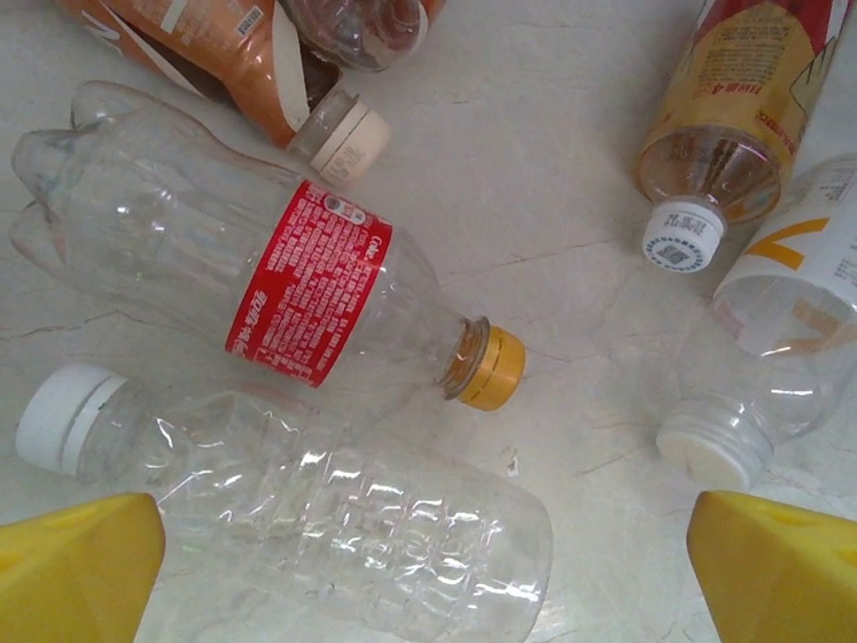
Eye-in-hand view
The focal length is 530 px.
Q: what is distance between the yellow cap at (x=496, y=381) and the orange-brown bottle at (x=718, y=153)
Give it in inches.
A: Close to 6 inches.
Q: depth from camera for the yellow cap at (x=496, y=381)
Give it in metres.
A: Estimated at 0.18 metres.
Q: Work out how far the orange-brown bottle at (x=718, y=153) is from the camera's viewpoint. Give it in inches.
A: 9 inches, roughly.
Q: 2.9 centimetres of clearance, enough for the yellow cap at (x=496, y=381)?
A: yes
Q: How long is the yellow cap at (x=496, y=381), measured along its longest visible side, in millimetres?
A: Looks like 28 millimetres.
